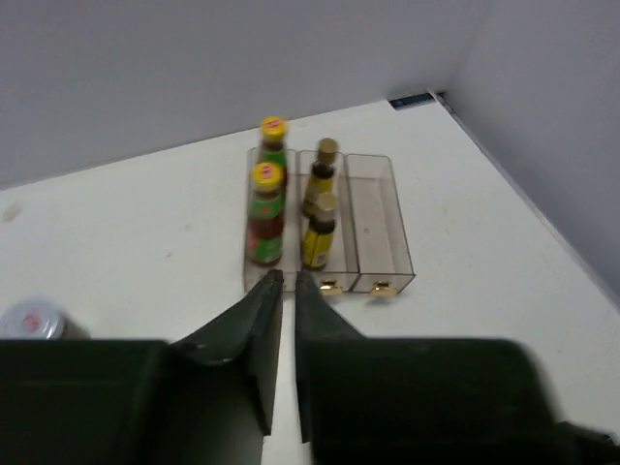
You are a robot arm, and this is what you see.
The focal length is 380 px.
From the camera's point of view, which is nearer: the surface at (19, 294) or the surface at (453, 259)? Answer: The surface at (19, 294).
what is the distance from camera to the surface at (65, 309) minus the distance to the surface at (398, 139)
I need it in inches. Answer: -9.6 in.
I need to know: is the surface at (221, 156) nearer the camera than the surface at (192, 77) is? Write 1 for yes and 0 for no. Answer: 0
